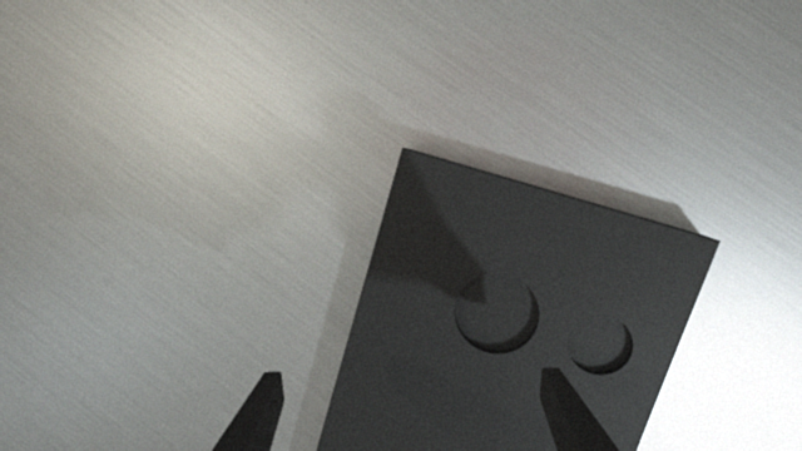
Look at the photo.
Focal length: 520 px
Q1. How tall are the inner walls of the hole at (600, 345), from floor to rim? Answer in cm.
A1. ~0.3 cm

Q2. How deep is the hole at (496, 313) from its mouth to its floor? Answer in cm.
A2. ~0.4 cm

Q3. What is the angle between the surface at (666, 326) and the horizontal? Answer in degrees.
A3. ~0°

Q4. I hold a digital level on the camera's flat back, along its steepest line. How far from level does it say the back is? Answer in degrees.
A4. ~12°

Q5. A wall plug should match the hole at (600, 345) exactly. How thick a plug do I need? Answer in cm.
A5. ~2.2 cm

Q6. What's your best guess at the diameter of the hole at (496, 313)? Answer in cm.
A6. ~3.0 cm

